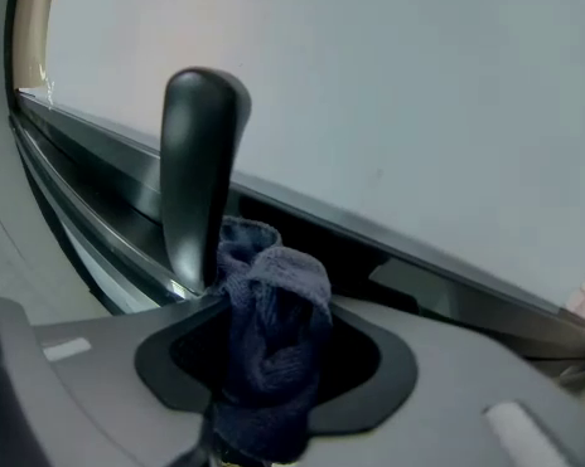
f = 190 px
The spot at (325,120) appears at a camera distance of 8.7 cm.
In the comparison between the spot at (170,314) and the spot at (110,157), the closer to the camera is the spot at (170,314).
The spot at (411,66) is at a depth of 6.0 cm.
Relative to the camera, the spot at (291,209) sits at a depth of 11.0 cm.
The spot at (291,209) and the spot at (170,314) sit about 8.2 cm from each other.
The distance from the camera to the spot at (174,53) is 7.7 cm.
